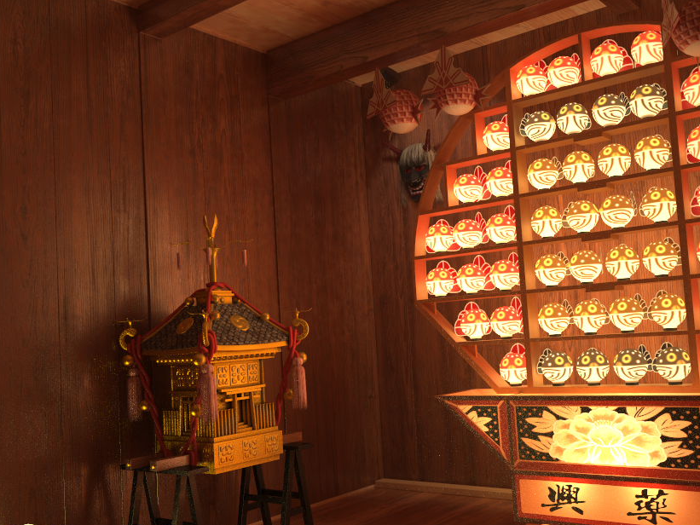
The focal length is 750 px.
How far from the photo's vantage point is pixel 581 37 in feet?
10.6

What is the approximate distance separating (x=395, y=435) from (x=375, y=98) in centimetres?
210

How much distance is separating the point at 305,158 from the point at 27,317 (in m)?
1.86

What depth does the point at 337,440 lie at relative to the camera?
437 centimetres

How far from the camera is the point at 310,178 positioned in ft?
14.6

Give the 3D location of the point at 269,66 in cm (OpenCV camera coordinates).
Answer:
(-44, -108, 425)

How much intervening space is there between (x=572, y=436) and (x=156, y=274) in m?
2.00

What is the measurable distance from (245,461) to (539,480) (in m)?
1.25

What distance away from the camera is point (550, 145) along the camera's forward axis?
11.0 ft

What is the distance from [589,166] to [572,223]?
0.26m

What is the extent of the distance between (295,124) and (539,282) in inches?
65.2

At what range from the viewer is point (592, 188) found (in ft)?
10.4

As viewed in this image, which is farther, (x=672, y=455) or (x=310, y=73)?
(x=310, y=73)

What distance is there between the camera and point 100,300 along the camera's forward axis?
3351mm

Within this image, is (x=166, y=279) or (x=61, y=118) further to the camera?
(x=166, y=279)

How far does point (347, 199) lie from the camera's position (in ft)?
15.3

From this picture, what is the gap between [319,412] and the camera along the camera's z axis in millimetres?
4283

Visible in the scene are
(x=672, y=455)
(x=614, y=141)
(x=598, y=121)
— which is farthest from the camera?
(x=614, y=141)

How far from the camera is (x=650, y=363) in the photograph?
3.07m

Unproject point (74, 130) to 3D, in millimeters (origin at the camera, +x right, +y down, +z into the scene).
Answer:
(-1175, -563, 3354)

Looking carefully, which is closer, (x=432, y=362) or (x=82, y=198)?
(x=82, y=198)

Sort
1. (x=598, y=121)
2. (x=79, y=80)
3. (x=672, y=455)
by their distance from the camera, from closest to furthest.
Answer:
1. (x=672, y=455)
2. (x=598, y=121)
3. (x=79, y=80)

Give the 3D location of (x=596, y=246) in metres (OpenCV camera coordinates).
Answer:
(1.27, -0.08, 3.80)
